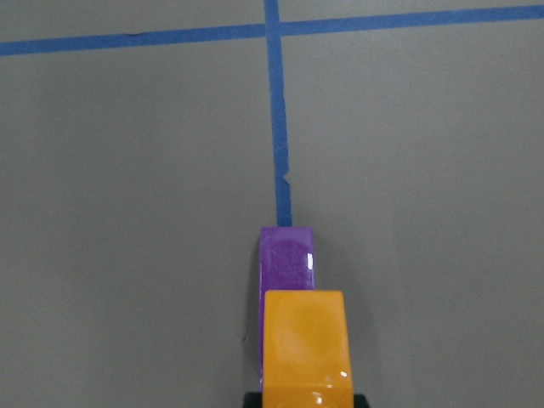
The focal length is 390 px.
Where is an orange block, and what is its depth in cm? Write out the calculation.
Location: (307, 374)
Opposite edges: (263, 349), (348, 349)
Apparent span = 348 - 263 = 85 px
Physical span: about 3.2 cm
Depth = focal length * physical span / apparent span = 390 * 3.2 / 85 = 14.7 cm
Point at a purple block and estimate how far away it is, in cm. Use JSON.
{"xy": [286, 246], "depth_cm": 22.4}
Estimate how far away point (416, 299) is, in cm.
24.6
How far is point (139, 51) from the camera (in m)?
0.270
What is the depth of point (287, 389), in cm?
14.1
